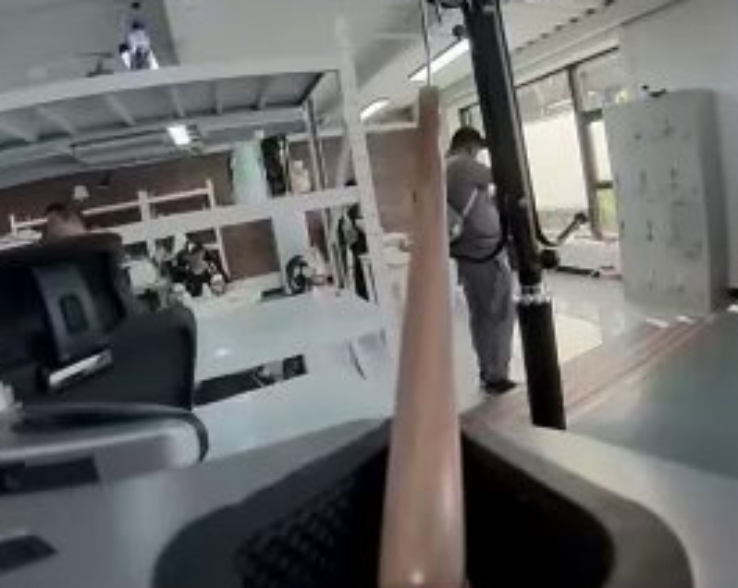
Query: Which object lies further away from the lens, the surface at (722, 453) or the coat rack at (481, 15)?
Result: The surface at (722, 453).
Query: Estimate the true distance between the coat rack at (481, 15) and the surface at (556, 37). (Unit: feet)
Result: Approximately 15.2 feet.
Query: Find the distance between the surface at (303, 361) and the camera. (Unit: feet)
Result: Approximately 7.5 feet.
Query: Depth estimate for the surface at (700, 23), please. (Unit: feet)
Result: Approximately 7.7 feet.
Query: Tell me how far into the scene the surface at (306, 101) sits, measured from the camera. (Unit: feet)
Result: Approximately 5.7 feet.
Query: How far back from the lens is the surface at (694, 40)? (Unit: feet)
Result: Approximately 8.1 feet.
